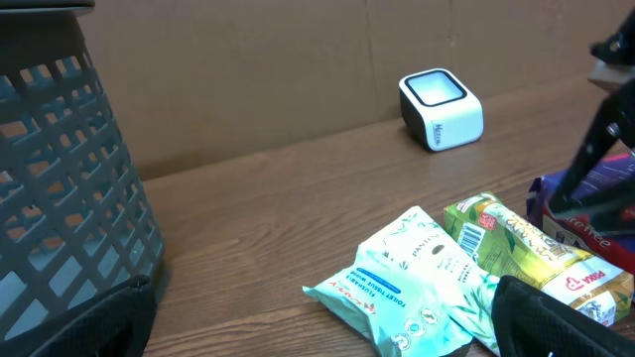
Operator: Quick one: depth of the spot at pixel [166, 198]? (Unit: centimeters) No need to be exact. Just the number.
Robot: 54
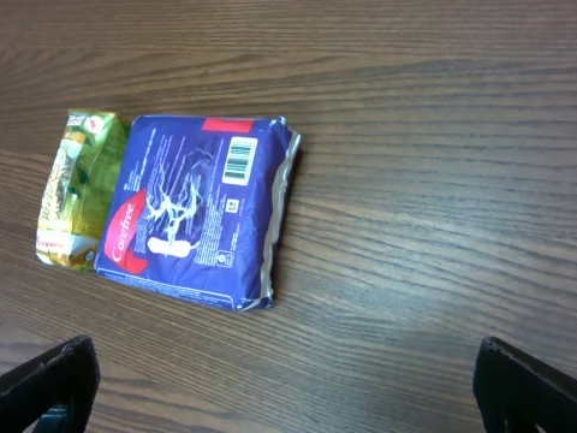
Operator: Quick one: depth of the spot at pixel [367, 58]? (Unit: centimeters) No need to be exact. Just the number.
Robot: 31
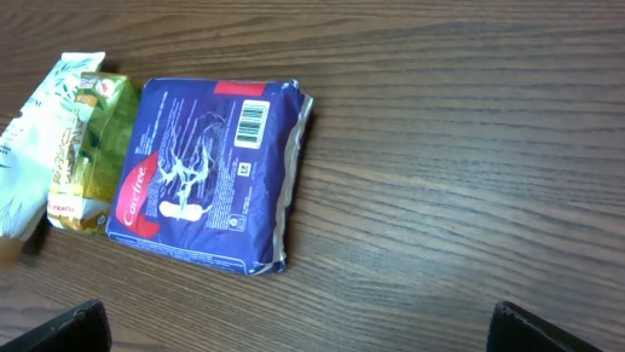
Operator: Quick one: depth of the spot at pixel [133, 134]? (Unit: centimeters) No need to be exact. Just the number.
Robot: 28
